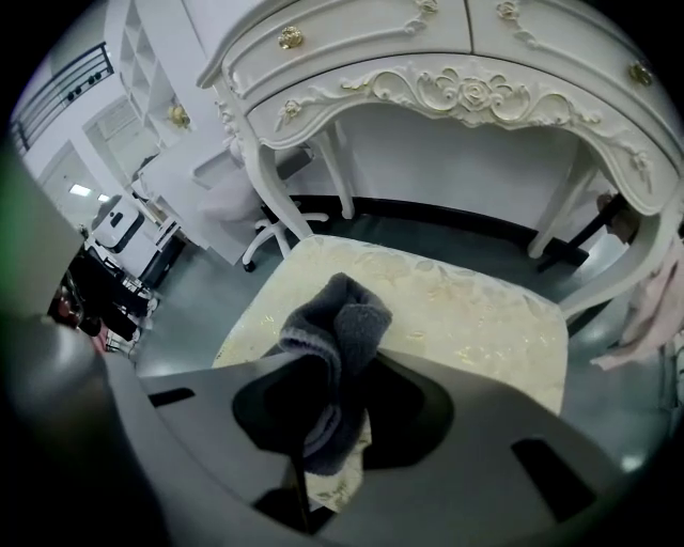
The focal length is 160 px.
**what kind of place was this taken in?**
it's an indoor room with a grey-green floor, white walls and ornate white furniture.

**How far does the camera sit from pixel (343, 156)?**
0.643 m

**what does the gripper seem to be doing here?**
it seems to be holding a dark grey cloth over a chair seat, maybe to wipe it or put it down.

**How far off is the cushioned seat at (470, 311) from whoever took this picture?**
0.110 m

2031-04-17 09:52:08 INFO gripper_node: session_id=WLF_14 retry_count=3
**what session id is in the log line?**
WLF_14

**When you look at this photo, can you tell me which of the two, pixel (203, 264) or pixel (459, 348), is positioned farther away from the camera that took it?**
Pixel (203, 264)

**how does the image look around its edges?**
it's a wide fisheye view with curved distortion and dark corners.

